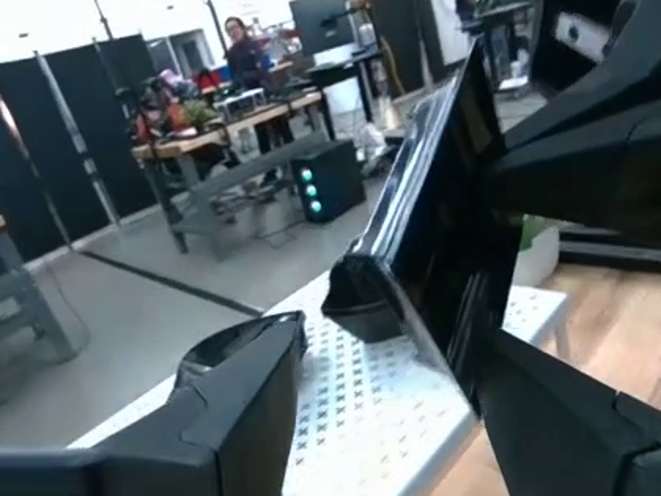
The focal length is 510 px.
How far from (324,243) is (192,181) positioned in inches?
38.51

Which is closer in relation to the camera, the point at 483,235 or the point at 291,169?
the point at 483,235

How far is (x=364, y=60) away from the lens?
4.528m

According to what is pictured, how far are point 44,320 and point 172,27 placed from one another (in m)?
2.775

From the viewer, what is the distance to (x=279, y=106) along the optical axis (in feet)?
12.135

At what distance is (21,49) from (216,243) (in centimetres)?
265.6

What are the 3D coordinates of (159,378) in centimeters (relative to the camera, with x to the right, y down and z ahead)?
(-80.0, 61.4, 240.1)

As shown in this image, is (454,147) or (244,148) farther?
(244,148)

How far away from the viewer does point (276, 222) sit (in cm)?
412.8

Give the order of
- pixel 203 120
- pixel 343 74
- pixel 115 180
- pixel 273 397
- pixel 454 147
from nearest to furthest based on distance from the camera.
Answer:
pixel 273 397
pixel 454 147
pixel 203 120
pixel 343 74
pixel 115 180

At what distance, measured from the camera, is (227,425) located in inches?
2.47

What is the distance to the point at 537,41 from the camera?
208mm

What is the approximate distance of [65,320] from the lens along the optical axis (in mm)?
3372

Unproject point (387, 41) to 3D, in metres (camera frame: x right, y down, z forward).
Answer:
(0.524, -1.864, 4.639)

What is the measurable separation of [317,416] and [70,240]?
17.050 ft

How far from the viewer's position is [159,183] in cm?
375.4

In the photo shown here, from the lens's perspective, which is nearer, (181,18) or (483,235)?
(483,235)

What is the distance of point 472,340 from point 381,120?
4.800 m

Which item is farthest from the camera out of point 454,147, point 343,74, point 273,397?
point 343,74

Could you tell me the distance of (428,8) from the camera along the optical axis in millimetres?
4741

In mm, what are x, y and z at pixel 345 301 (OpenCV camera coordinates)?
(11, 38, 359)

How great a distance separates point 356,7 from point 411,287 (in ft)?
15.842

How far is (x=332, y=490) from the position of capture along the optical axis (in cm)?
24.6
